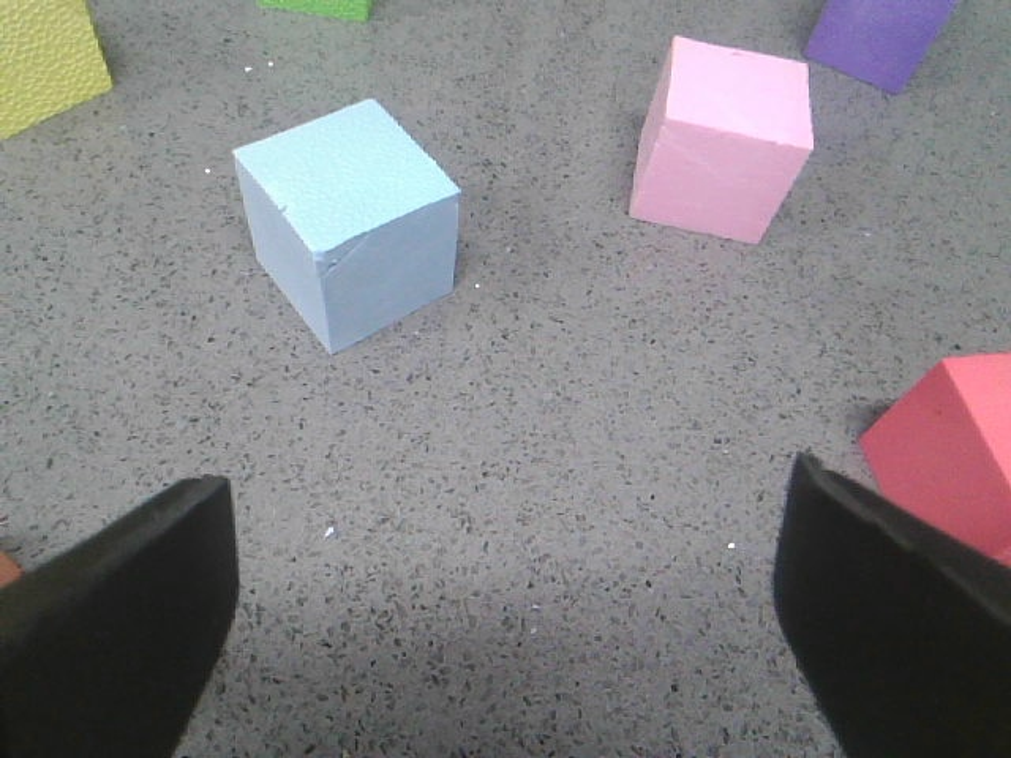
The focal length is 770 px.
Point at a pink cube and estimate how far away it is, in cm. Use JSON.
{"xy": [729, 135], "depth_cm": 32.1}
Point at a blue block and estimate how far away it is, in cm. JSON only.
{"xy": [353, 212], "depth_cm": 26.9}
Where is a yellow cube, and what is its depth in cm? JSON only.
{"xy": [54, 70], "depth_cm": 34.9}
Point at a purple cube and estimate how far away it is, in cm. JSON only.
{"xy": [875, 40], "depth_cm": 43.4}
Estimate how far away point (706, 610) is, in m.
0.266
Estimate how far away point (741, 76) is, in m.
0.341
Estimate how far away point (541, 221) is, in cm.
36.1
